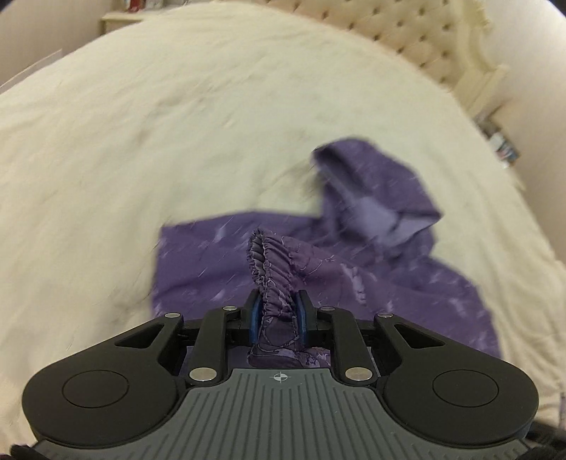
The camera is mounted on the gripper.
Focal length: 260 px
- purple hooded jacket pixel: (x=212, y=268)
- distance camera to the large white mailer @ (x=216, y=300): not found
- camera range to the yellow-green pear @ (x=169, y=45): no yellow-green pear in view
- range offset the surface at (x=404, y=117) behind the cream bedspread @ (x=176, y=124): 26.8 cm
